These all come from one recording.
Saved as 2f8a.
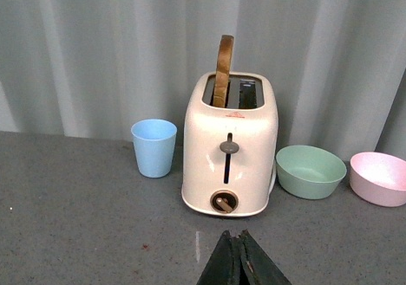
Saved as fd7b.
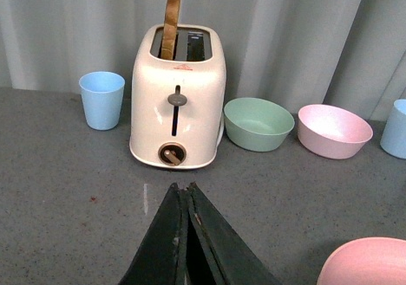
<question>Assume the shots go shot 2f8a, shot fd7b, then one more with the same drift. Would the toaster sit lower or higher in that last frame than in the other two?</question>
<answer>higher</answer>
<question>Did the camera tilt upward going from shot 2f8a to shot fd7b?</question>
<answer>no</answer>
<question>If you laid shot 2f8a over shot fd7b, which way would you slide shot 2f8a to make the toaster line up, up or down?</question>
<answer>up</answer>
